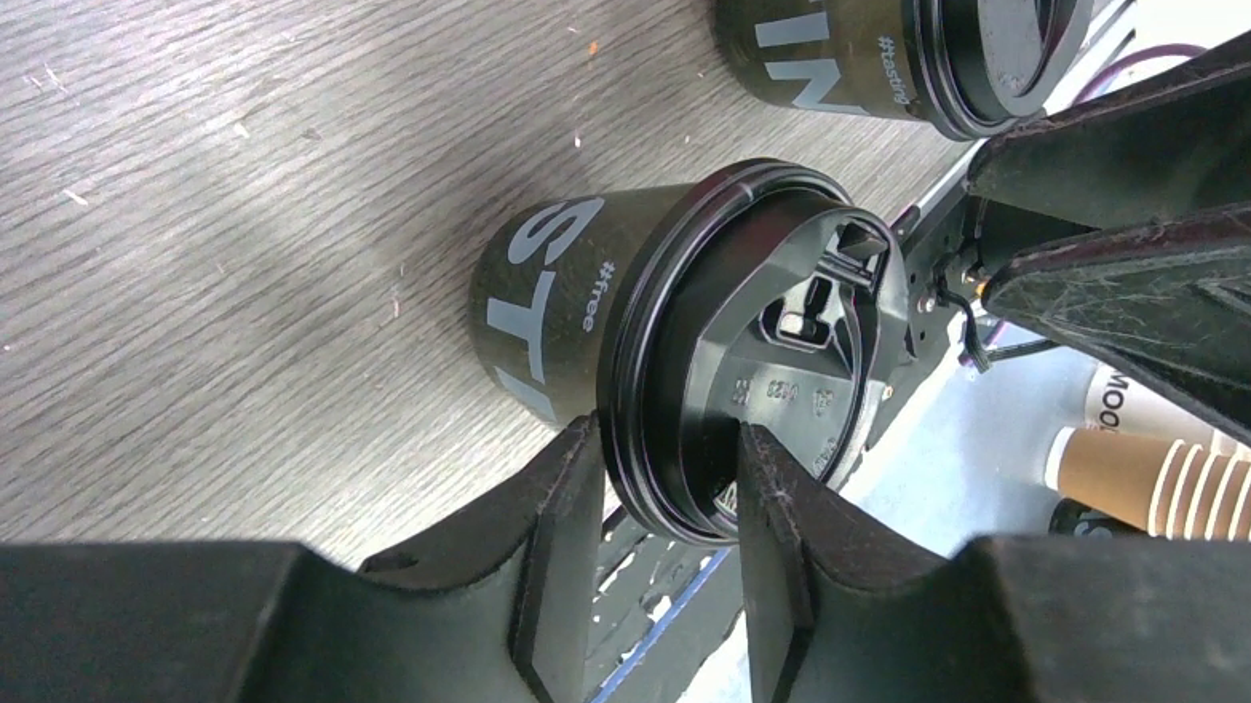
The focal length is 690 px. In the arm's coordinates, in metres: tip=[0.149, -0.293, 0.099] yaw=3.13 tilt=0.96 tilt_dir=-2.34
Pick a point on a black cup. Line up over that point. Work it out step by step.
Black cup: pixel (938, 43)
Where the gripper would land: (506, 377)
Error right in the image ≈ 0.091 m
Error up in the image ≈ 0.089 m
Image right, in the arm's axes = (cos(yaw), sin(yaw)) = (cos(3.13), sin(3.13)) = (-1.000, 0.012)
Image up, in the arm's axes = (-sin(yaw), cos(yaw)) = (-0.012, -1.000)
Move = error right × image right + error up × image up = 0.091 × (-1.000, 0.012) + 0.089 × (-0.012, -1.000) = (-0.092, -0.088) m
New position = tip + move = (0.149, -0.293) + (-0.092, -0.088) = (0.057, -0.381) m
Length of the move = √((-0.092)² + (-0.088)²) = 0.127 m
Already lined up (within 0.02 m)? 0.127 ≥ 0.02, so no
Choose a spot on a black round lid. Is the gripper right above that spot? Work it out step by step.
Black round lid: pixel (1013, 3)
Where the gripper would land: (506, 377)
Error right in the image ≈ 0.118 m
Error up in the image ≈ 0.102 m
Image right, in the arm's axes = (cos(yaw), sin(yaw)) = (cos(3.13), sin(3.13)) = (-1.000, 0.012)
Image up, in the arm's axes = (-sin(yaw), cos(yaw)) = (-0.012, -1.000)
Move = error right × image right + error up × image up = 0.118 × (-1.000, 0.012) + 0.102 × (-0.012, -1.000) = (-0.119, -0.101) m
New position = tip + move = (0.149, -0.293) + (-0.119, -0.101) = (0.030, -0.394) m
Length of the move = √((-0.119)² + (-0.101)²) = 0.156 m
Lined up (within 0.02 m)? 0.156 ≥ 0.02, so no
